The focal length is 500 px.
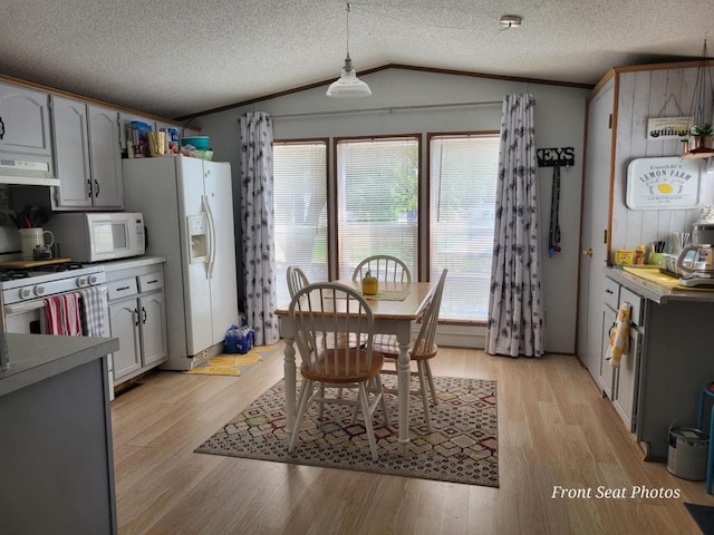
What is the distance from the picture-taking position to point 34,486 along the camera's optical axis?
1251 mm

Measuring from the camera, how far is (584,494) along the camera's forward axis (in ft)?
7.57

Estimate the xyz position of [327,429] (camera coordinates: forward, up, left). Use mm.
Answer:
(3016, -976, 178)

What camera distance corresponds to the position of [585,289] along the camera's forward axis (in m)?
4.19

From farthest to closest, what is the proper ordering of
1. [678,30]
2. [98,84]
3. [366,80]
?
[366,80] > [98,84] > [678,30]

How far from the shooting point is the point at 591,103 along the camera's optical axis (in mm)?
4109

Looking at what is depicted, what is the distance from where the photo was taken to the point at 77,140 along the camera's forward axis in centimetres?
357

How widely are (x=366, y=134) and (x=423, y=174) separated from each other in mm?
664

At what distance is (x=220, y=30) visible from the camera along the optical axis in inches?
125

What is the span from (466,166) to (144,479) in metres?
3.52

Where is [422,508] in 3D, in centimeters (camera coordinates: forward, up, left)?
(222, -107, -29)

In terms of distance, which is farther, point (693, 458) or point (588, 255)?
point (588, 255)

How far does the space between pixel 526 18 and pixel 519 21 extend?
41 millimetres

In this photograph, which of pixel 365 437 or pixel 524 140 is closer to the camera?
pixel 365 437

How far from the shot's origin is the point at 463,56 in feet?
13.1

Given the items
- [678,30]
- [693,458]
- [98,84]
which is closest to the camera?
[693,458]

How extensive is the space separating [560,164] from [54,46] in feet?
12.6

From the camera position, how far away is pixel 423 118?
459 cm

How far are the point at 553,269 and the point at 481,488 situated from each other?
8.52 ft

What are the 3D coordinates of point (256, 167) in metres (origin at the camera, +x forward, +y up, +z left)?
(4.83, 0.96, 0.97)

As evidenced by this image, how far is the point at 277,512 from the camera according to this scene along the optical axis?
2.21m

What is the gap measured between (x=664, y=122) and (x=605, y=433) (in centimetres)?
199

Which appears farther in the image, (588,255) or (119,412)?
(588,255)
